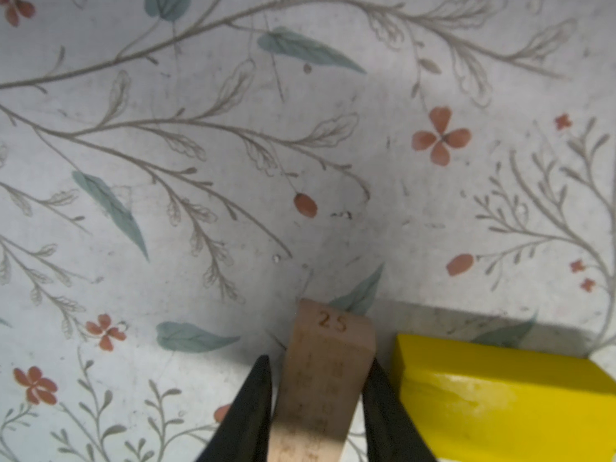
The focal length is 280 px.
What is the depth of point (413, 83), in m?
0.073
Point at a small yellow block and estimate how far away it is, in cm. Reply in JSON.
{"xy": [494, 403], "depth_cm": 7.8}
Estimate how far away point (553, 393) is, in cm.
7.6
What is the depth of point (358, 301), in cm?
8.9
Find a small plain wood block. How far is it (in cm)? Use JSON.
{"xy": [333, 341], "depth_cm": 8.0}
